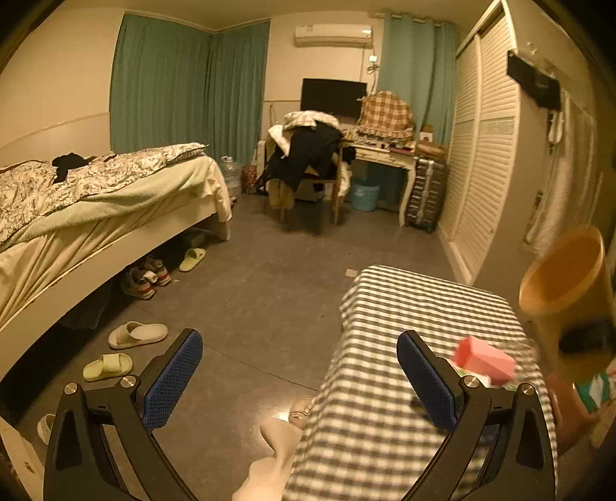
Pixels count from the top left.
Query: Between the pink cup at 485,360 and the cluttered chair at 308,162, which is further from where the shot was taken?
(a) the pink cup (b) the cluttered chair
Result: b
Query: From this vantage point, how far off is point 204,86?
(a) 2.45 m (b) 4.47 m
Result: a
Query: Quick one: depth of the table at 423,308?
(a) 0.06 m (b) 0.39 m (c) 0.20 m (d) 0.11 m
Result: b
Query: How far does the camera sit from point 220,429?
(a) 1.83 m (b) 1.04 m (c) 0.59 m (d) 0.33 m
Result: c
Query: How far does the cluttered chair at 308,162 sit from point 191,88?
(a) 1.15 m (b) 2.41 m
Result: b
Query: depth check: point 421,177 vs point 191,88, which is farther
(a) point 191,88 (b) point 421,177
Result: a
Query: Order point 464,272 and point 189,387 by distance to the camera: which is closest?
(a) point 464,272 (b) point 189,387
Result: b
